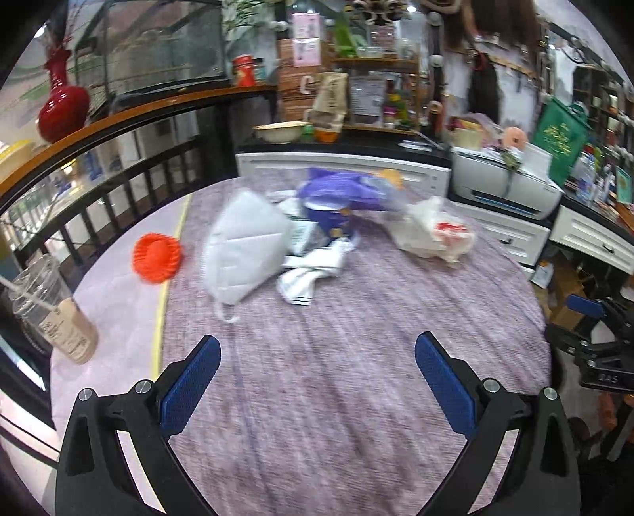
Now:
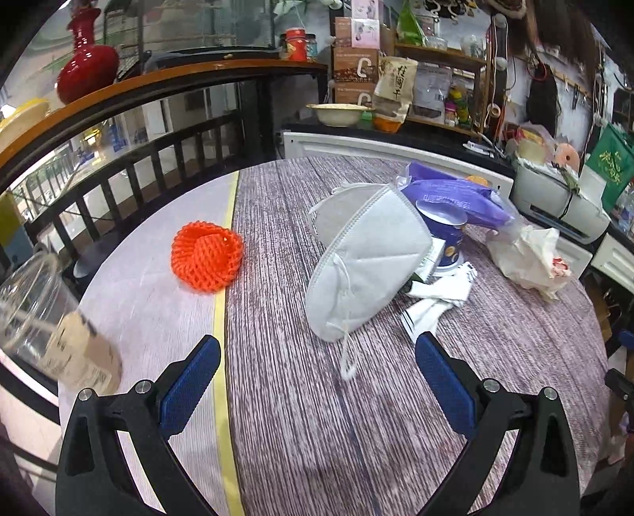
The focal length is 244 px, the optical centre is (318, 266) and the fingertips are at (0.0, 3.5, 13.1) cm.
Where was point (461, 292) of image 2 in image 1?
[330, 260]
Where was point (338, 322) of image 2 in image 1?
[226, 287]
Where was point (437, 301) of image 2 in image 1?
[310, 269]
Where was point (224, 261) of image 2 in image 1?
[167, 259]
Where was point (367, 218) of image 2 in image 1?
[232, 210]
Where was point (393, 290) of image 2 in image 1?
[267, 262]
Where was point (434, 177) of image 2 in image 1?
[324, 175]
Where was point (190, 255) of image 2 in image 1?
[144, 258]
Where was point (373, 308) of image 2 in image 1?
[253, 276]
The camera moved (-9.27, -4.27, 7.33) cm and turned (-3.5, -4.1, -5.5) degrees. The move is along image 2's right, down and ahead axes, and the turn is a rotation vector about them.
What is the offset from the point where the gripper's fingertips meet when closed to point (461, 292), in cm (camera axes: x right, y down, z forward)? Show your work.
Same point in image 1: (330, 260)
Lens distortion: too large to triangulate
Estimated depth ≈ 19.0 cm
Right of the camera ≈ 12.8 cm
Down from the camera ≈ 2.3 cm
From the fingertips = (right, down, depth) − fingertips = (12.8, 2.3, 19.0) − (0.0, 3.5, 13.1) = (12.8, -1.2, 5.9) cm
Is that point where the fingertips would close? no
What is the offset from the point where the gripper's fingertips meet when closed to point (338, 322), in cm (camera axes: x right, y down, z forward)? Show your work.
Same point in image 1: (226, 287)
Lens distortion: small
Without the rotation = (226, 287) rotated by (3.5, 4.1, 5.5) degrees = (245, 264)
Shift in x = 245 − 338 = -93 px
Pixels from centre = 245 − 318 = -73 px
Depth = (focal length × move right − pixels from centre × move ahead) / shift = (244 × (-9.27) − (-73) × 7.33) / (-93) = (-2261.88 − (-535.09)) / (-93) = -1726.79 / (-93) = 18.6 cm
Right of the camera = (x − centre x) × depth / focal length = (338 − 318) × 18.6 / 244 = 1.5 cm
Down from the camera = (y − centre y) × depth / focal length = (322 − 266) × 18.6 / 244 = 4.3 cm
From the fingertips = (right, down, depth) − fingertips = (1.5, 4.3, 18.6) − (0.0, 3.5, 13.1) = (1.5, 0.8, 5.5) cm
Is that point where the fingertips would close? no
